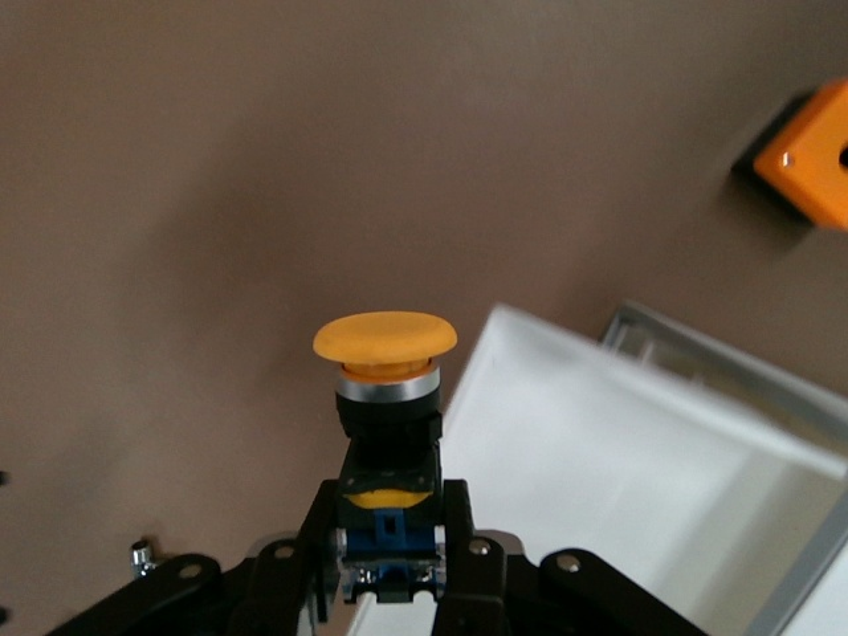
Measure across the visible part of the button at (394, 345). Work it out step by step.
Physical size ≈ 4.2 cm
Edges: (313, 345), (455, 345)
Size in the image = 455 − 313 = 142 px
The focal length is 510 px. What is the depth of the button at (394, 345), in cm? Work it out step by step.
Depth = focal length × physical size / size in the image = 510 × 4.2 / 142 = 15.1 cm
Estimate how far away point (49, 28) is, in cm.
41.8
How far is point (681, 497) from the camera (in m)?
0.26
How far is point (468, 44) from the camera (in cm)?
40.4
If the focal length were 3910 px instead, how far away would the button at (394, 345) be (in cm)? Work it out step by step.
Depth = focal length × physical size / size in the image = 3910 × 4.2 / 142 = 115.6 cm
